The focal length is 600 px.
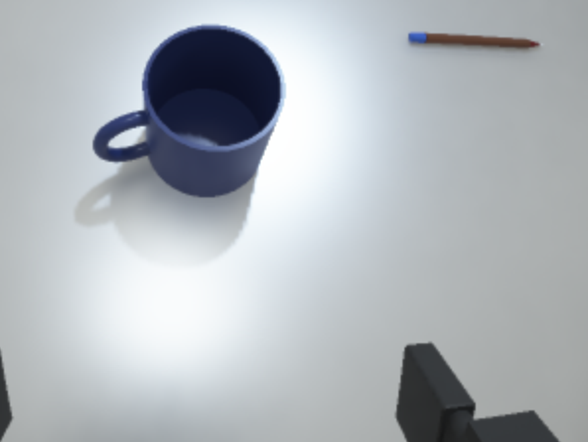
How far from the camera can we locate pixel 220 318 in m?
0.398

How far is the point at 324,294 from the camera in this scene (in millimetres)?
417

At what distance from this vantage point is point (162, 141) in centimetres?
35.1

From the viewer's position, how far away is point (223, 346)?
1.291ft

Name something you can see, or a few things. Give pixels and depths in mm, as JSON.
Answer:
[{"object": "mug", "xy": [206, 107], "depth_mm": 434}, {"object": "pen", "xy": [470, 40], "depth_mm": 499}]

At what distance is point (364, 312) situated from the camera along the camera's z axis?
420mm
